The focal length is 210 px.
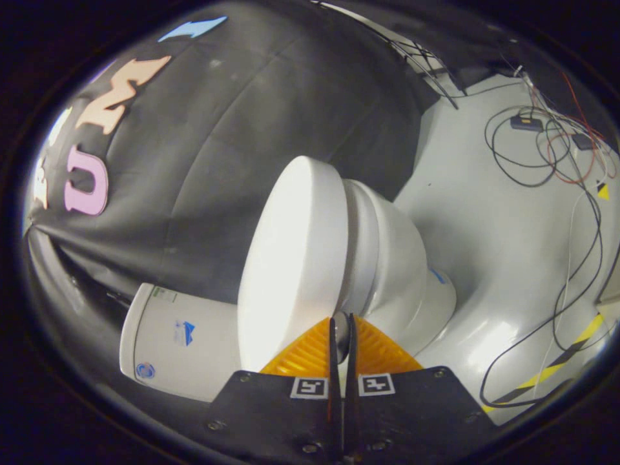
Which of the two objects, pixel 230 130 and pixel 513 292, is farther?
pixel 230 130

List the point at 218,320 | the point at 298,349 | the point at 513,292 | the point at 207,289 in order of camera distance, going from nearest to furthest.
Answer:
the point at 298,349, the point at 513,292, the point at 218,320, the point at 207,289

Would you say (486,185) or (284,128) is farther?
(284,128)

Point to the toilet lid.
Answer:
(294, 258)

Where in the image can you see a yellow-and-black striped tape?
[556,365]

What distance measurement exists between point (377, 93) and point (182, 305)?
3.145ft

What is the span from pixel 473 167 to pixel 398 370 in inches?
24.44

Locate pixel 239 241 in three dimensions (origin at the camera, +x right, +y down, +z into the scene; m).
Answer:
(-0.271, 0.039, 0.779)

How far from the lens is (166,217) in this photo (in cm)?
65.0

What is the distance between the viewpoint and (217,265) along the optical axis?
815 mm

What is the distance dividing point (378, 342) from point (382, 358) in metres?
0.016

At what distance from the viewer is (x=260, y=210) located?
72.3 centimetres

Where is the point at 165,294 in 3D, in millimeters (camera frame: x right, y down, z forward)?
(-411, 186, 467)

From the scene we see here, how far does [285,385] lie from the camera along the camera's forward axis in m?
0.062

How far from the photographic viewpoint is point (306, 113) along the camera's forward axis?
55.5 cm

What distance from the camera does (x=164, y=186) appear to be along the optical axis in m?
0.591

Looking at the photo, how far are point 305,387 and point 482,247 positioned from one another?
0.475m

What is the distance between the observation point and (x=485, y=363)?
206 millimetres

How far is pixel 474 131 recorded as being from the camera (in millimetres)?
449
